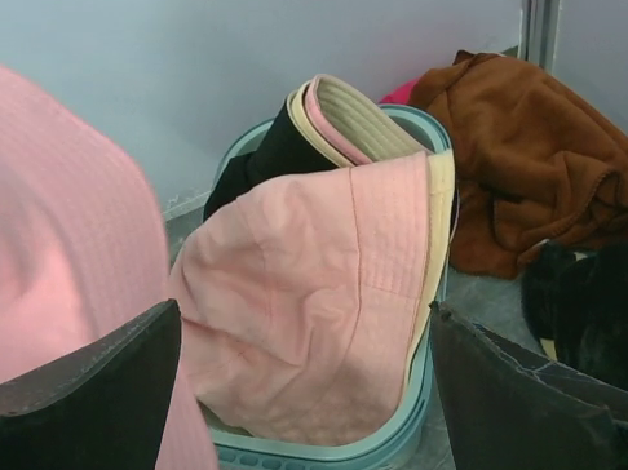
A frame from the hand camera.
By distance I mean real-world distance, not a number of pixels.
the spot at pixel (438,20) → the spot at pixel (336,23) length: 12.7 cm
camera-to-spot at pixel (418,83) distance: 53.3 cm
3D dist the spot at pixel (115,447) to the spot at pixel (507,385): 7.6 cm
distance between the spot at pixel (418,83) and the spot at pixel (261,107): 18.6 cm
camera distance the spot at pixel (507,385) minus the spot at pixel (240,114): -51.4 cm
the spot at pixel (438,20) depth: 59.6 cm
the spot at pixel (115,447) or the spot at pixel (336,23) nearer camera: the spot at pixel (115,447)
